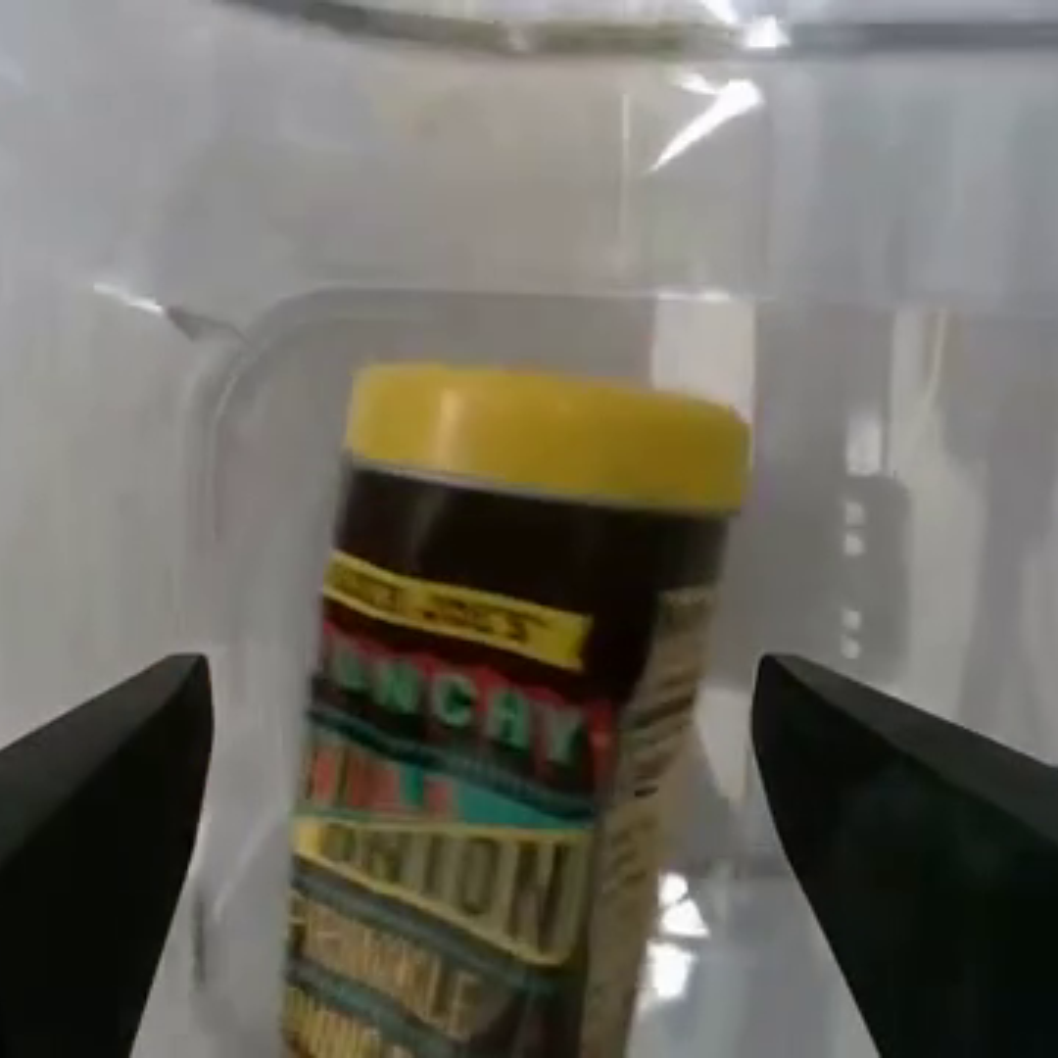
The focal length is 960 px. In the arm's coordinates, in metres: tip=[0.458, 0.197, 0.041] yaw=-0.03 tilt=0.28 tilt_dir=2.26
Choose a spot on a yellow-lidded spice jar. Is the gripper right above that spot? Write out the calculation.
Yellow-lidded spice jar: pixel (521, 706)
Where the gripper would land: (493, 703)
Error right in the picture ≈ 0.004 m
Error up in the picture ≈ 0.004 m
Picture right, in the arm's axes = (cos(yaw), sin(yaw)) = (cos(-0.03), sin(-0.03)) = (1.000, -0.030)
Picture up, in the arm's axes = (-sin(yaw), cos(yaw)) = (0.030, 1.000)
Move = error right × picture right + error up × picture up = 0.004 × (1.000, -0.030) + 0.004 × (0.030, 1.000) = (0.004, 0.004) m
Goal = tip + move = (0.458, 0.197) + (0.004, 0.004) = (0.462, 0.201) m
Distance to move = √(0.004² + 0.004²) = 0.006 m
Lined up (within 0.02 m)? 0.006 < 0.02, so yes
